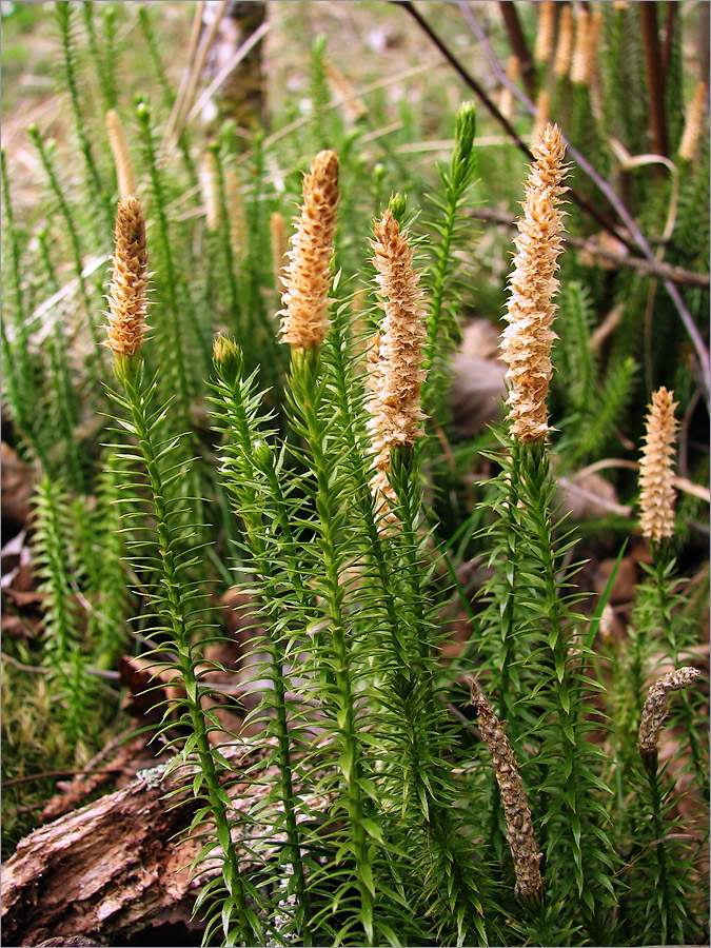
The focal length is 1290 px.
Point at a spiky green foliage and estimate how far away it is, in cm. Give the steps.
Pixel: (443, 254)
Endpoints: (433, 406), (467, 102)
Apparent size = sqrt((467 - 433)^2 + (406 - 102)^2) = 306 px
Actual size ≈ 4.0 cm
Depth = focal length * actual size / apparent size = 1290 * 4.0 / 306 = 16.9 cm
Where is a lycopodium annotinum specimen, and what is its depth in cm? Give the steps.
Pixel: (533, 290)
Endpoints: (524, 441), (549, 125)
Apparent size = sqrt((549 - 524)^2 + (441 - 125)^2) = 317 px
Actual size ≈ 3.3 cm
Depth = focal length * actual size / apparent size = 1290 * 3.3 / 317 = 13.4 cm
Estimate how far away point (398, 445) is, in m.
0.14
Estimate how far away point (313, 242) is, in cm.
12.1
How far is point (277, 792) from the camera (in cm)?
14.3
